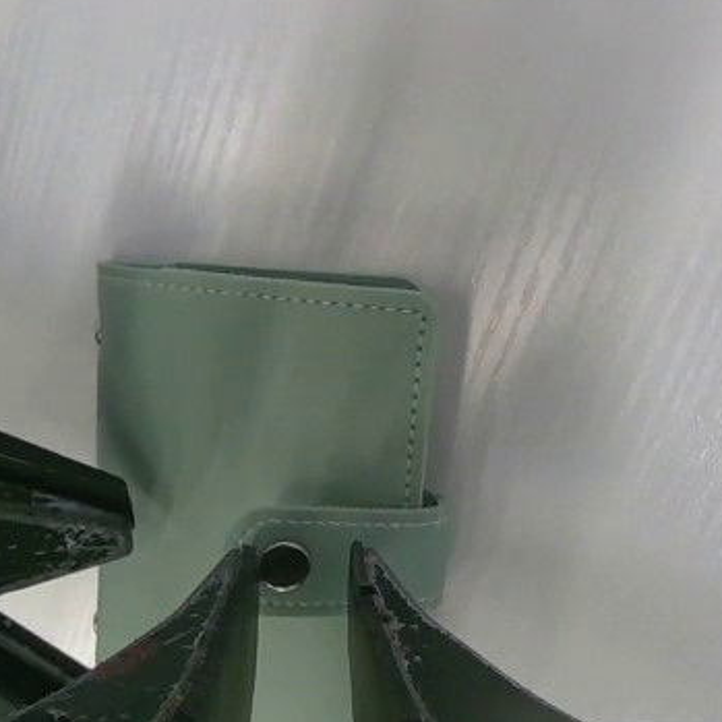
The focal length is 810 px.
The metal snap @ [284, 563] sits 0.7 cm from the gripper's fingertips.
